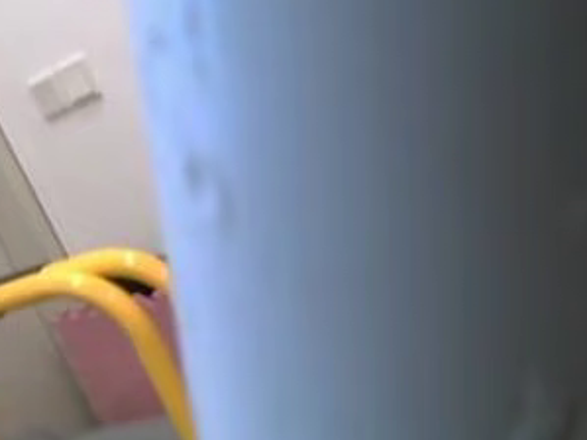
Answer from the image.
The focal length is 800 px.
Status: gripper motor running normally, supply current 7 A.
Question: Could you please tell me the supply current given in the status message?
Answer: It is 7 A.

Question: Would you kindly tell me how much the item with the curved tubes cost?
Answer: I'm sorry, but I can't tell its price from the photo.

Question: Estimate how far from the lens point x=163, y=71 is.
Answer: 5.1cm

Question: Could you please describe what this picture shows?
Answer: A large, blurry blue-grey surface fills most of the view, with curved yellow tubes, something pink and a pale wall with a white switch-like fitting visible on the left.

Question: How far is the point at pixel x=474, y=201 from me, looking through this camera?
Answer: 4.0cm

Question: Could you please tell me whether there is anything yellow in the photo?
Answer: Yes, there is.

